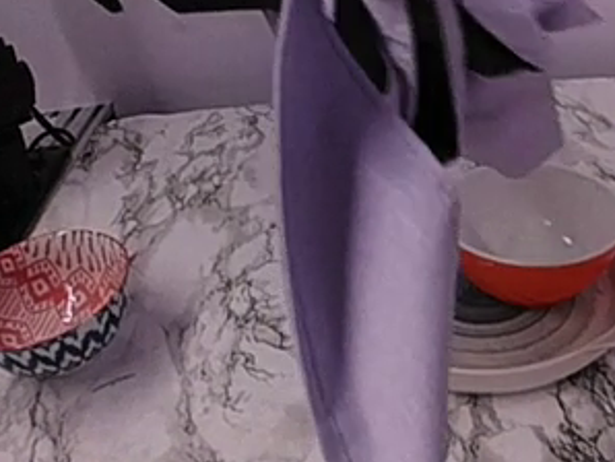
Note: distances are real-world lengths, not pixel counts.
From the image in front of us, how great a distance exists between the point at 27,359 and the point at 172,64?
1.631ft

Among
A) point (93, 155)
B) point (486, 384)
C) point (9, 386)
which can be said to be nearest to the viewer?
point (486, 384)

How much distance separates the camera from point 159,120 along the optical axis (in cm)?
76.3

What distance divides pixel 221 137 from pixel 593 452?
489 millimetres

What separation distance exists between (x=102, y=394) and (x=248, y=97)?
1.577 feet

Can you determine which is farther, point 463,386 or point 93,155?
point 93,155

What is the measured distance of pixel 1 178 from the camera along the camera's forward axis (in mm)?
603

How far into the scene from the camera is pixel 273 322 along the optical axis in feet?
1.494

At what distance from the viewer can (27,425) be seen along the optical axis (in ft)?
1.307

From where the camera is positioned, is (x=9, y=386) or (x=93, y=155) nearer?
(x=9, y=386)

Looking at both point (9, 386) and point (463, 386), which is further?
point (9, 386)

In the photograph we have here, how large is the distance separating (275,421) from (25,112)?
14.62 inches

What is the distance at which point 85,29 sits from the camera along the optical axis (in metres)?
0.786

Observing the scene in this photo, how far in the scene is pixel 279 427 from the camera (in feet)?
1.240

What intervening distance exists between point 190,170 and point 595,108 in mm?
404

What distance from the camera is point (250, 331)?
1.480ft

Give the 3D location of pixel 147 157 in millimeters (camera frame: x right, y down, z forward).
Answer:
(-158, -71, 686)

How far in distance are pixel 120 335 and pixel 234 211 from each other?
0.159 m

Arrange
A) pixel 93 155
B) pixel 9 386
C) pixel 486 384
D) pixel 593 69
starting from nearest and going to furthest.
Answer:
pixel 486 384
pixel 9 386
pixel 93 155
pixel 593 69

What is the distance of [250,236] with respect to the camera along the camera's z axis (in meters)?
0.545

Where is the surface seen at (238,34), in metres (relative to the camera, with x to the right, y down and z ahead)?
(-0.082, -0.220, 0.782)

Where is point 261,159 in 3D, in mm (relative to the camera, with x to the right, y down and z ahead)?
(-43, -65, 649)

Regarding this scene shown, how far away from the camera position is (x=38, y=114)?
765 mm
